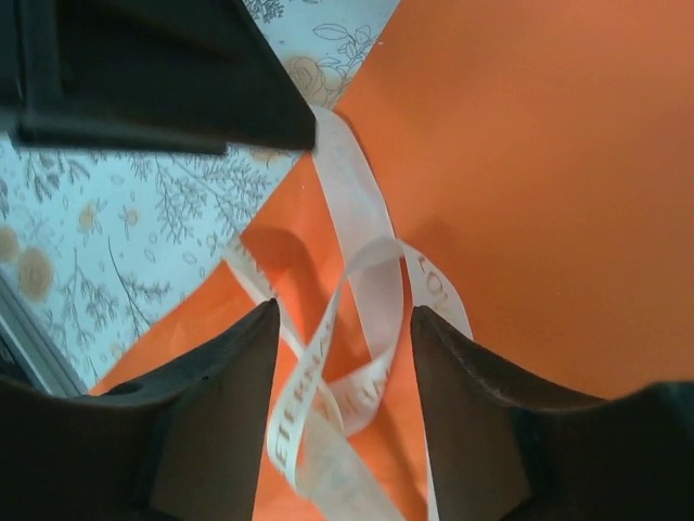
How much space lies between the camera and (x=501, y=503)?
6.9 cm

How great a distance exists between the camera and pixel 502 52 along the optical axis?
0.546ft

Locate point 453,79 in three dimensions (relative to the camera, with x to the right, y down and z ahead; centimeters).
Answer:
(4.3, -7.3, 17.4)

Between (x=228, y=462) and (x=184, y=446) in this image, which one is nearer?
(x=184, y=446)

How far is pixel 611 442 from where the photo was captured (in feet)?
0.140

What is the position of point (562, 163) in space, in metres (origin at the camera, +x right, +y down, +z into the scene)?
(0.081, -0.036, 0.161)

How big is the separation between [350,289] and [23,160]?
28.9 cm

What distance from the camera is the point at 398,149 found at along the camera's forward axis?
18.4 cm

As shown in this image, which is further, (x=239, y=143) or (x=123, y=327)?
(x=123, y=327)

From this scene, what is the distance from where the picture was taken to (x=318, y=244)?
205 mm

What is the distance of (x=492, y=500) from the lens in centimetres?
7.1

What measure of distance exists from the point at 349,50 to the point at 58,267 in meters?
0.252

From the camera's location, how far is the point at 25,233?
315 mm

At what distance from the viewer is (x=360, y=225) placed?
18.5cm

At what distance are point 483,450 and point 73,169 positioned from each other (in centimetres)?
32.7

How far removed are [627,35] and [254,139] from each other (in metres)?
0.139

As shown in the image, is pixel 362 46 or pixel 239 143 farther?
pixel 362 46

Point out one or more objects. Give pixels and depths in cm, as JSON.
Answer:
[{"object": "paper", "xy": [521, 164], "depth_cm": 16.6}]
